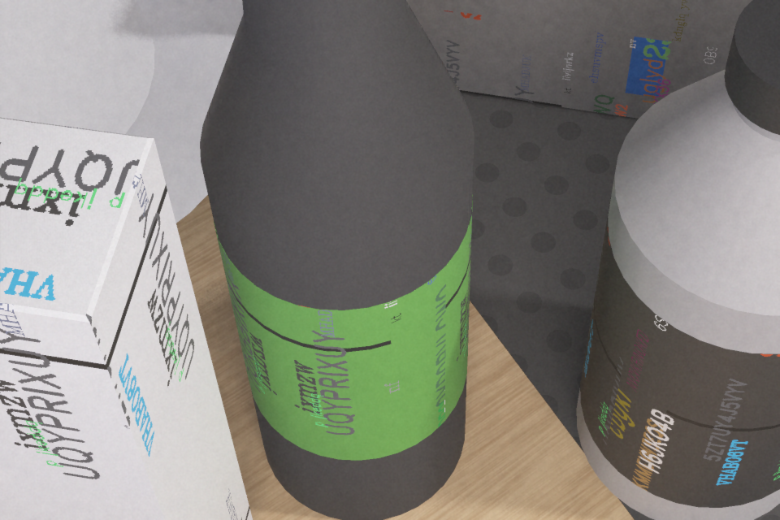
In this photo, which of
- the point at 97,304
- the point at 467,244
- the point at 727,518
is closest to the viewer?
the point at 97,304

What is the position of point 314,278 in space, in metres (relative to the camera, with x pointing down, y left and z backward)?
(0.004, 0.016, -0.317)

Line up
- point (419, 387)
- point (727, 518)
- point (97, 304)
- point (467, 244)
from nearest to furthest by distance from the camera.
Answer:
point (97, 304), point (467, 244), point (419, 387), point (727, 518)

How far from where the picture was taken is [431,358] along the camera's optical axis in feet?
1.18

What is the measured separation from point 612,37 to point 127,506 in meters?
0.24

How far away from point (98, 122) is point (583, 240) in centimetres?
16.7

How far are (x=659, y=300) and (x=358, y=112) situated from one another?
91mm

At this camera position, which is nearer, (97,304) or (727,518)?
(97,304)

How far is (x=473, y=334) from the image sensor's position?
45.6 centimetres

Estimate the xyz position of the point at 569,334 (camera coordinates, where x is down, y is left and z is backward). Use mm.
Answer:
(23, -55, -455)

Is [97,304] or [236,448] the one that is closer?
[97,304]

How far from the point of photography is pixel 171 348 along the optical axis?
299 millimetres

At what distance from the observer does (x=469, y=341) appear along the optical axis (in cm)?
45.5

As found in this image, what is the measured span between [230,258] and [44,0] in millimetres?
236

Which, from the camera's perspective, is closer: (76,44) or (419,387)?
(419,387)

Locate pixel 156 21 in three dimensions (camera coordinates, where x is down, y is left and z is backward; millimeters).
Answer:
(-84, 82, -524)

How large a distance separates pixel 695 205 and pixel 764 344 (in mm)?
37

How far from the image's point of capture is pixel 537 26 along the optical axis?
473 millimetres

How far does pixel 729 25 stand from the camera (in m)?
0.45

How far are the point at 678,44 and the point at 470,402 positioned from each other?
0.428 ft

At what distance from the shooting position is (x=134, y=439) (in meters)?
0.28

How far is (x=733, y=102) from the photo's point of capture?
0.31m

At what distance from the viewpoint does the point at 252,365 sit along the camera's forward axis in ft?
1.23
